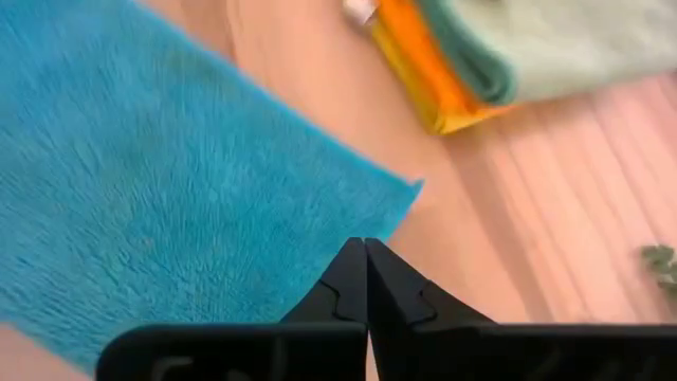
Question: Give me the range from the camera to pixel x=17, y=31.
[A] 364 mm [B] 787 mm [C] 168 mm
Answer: [C] 168 mm

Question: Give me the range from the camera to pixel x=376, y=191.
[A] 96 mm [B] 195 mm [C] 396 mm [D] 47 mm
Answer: [B] 195 mm

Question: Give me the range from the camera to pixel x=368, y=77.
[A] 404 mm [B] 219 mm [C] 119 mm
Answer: [B] 219 mm

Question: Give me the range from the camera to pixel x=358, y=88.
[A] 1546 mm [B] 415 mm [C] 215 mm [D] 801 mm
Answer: [C] 215 mm

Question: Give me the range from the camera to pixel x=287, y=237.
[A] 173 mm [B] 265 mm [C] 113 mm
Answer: [A] 173 mm

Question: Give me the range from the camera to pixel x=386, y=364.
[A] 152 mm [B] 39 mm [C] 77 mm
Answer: [C] 77 mm

